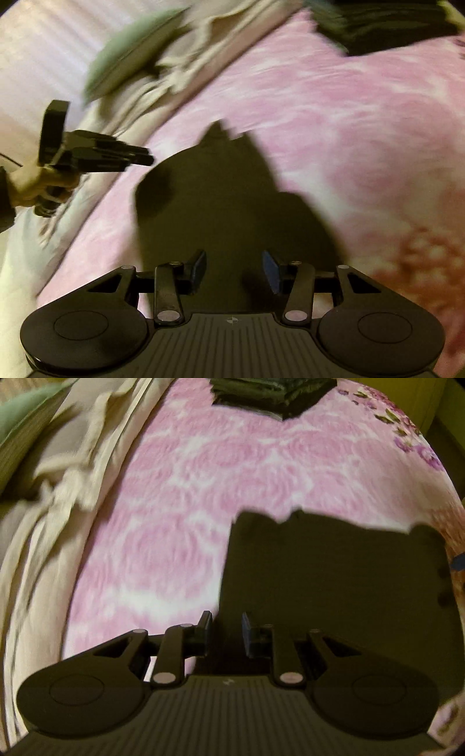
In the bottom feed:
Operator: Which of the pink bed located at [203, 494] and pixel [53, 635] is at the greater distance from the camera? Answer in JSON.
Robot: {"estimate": "pink bed located at [203, 494]"}
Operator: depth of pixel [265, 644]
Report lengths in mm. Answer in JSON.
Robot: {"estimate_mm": 91}
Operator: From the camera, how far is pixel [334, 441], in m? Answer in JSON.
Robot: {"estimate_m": 0.350}
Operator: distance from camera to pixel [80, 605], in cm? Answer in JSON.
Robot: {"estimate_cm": 26.1}
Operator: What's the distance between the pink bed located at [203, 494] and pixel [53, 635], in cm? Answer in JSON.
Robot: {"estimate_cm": 30.9}
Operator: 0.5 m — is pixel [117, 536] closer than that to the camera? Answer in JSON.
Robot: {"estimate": true}
